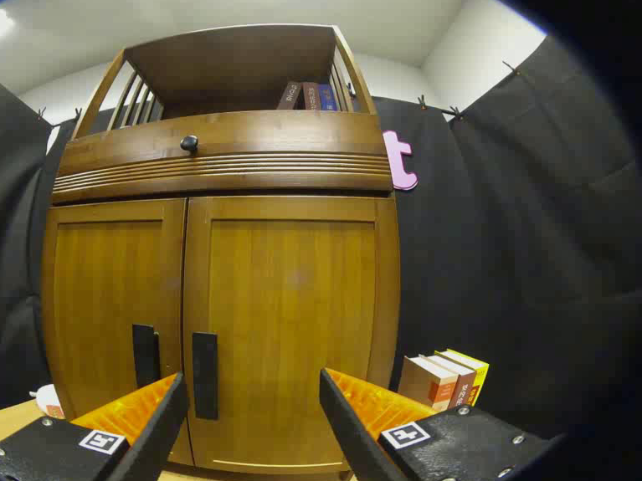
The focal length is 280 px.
**Give an estimate of the distance between the shoe cabinet at x=222, y=310 and the spot at pixel x=102, y=293. [cm]**
about 19.3 cm

**Estimate the distance that separates the spot at pixel x=275, y=145 and the spot at pixel x=332, y=307. [cm]**
about 25.9 cm

**Looking at this photo, is the spot at pixel x=373, y=108 farther from the camera than the shoe cabinet at x=222, y=310?**
yes

**distance from the spot at pixel x=207, y=390 to the spot at pixel x=373, y=108? [cm]**
about 55.1 cm

